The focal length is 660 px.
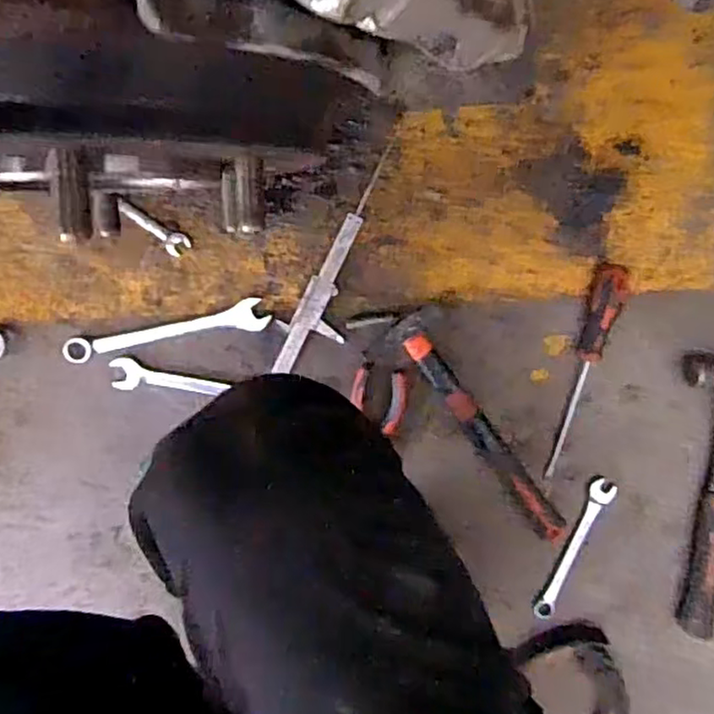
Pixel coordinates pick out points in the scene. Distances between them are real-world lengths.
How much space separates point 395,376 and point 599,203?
27.7 centimetres

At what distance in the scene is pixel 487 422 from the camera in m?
0.696

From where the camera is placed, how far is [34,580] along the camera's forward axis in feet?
2.374

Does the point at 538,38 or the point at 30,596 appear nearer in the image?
the point at 538,38

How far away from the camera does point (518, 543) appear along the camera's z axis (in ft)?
2.311

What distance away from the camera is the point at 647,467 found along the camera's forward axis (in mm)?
699

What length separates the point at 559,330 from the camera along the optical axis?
2.232ft

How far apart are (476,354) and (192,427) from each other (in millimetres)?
395

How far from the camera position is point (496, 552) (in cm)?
70.3

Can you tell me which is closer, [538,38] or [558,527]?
[538,38]

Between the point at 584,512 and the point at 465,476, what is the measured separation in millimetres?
138

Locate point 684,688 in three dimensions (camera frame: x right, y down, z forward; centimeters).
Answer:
(35.1, 35.4, 70.4)

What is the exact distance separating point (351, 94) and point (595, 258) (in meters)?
0.299

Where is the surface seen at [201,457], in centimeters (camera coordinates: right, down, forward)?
(-8.2, 5.3, 35.7)

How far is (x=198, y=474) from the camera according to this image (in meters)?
0.357

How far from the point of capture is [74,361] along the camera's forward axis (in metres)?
0.679

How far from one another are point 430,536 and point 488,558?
0.325 meters

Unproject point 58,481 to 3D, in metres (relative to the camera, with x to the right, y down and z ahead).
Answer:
(-0.306, 0.127, 0.705)

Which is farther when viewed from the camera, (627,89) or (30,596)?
(30,596)

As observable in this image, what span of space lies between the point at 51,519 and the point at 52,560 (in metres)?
0.046

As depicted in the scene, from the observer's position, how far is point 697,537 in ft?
2.273
